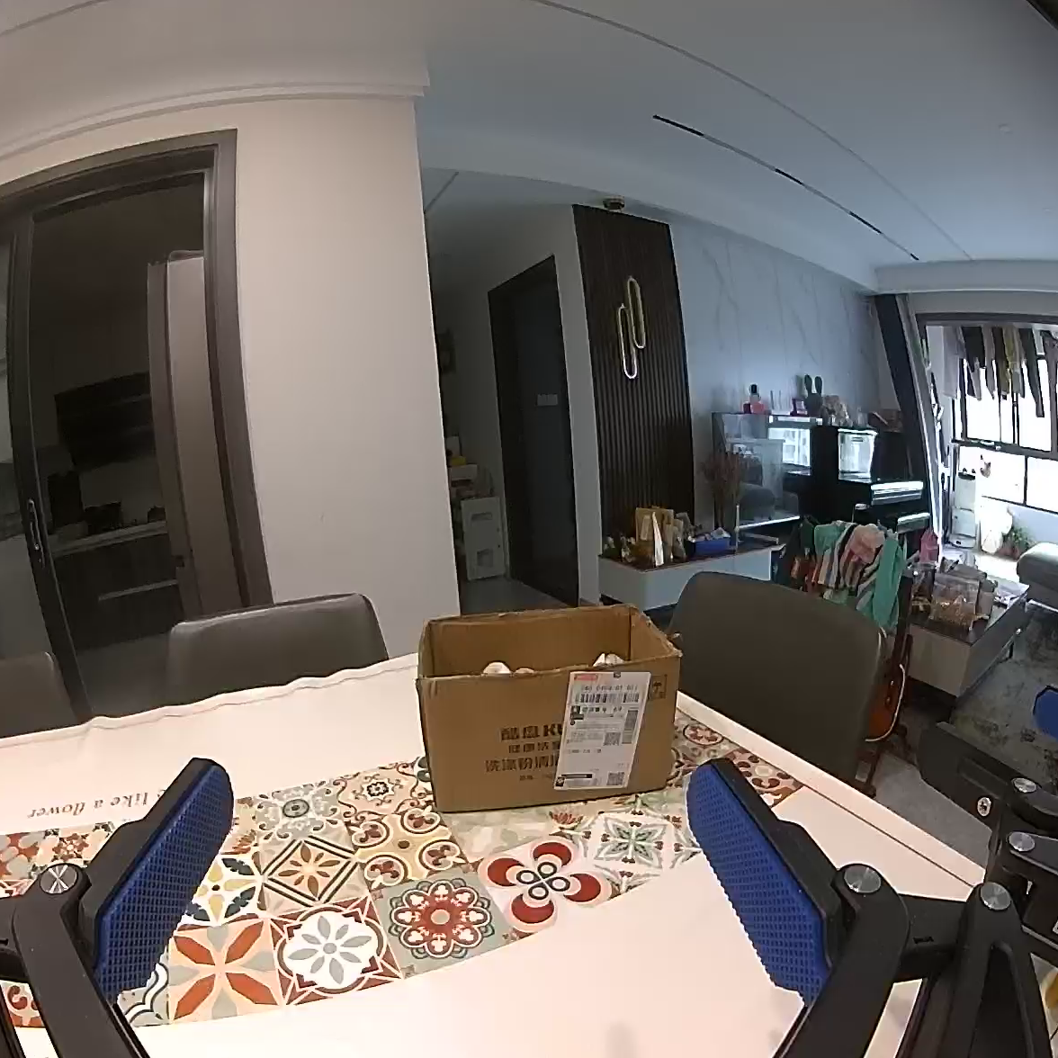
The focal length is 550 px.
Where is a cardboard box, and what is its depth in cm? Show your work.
Pixel: (543, 713)
Edges: (420, 718), (676, 696)
Span in the image = √((676 − 420)² + (718 − 696)²) = 257 px
True span ≈ 22.8 cm
Distance = focal length × true span ÷ span in the image = 550 × 22.8 ÷ 257 = 48.8 cm
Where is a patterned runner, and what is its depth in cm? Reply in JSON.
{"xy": [322, 903], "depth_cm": 39.9}
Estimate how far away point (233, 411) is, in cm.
140.9
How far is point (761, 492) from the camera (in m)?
3.045
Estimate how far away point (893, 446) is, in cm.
335.6
